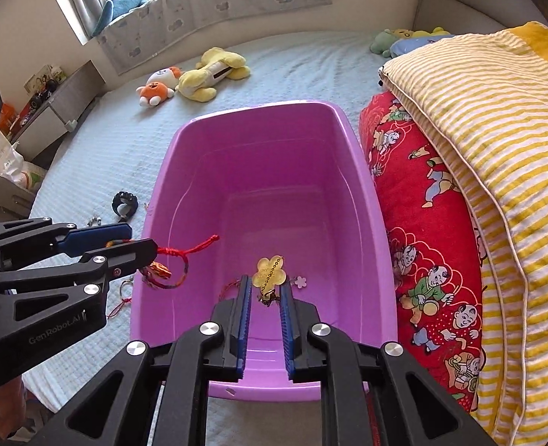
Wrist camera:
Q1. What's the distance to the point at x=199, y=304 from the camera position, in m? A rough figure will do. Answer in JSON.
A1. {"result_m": 0.32}

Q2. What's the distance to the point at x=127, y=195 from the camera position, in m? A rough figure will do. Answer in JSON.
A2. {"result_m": 0.48}

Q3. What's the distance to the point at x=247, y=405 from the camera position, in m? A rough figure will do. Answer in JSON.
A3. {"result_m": 0.29}

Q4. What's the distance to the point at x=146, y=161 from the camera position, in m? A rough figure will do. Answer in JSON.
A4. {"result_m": 0.57}

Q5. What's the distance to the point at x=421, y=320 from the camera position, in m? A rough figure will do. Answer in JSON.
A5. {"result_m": 0.17}

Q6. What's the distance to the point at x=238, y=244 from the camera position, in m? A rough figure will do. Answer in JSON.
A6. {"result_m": 0.42}

